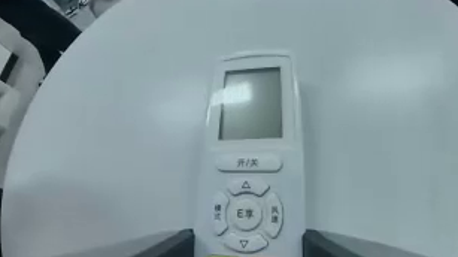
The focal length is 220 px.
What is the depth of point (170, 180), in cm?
14.0
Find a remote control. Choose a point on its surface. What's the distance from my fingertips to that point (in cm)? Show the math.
Where the fingertips would meet: pixel (237, 228), depth ≈ 10.7 cm
Remote control: pixel (248, 229), depth ≈ 10.1 cm
Ahead = object depth - fingertip depth = 10.1 - 10.7 = -0.6 cm
Right of the fingertips ≈ 0.6 cm
Down from the fingertips ≈ -0.2 cm
Total distance = √(ahead² + right² + down²) = √((-0.6)² + 0.6² + (-0.2)²) = 0.9 cm
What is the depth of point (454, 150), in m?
0.112
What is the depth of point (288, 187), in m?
0.105
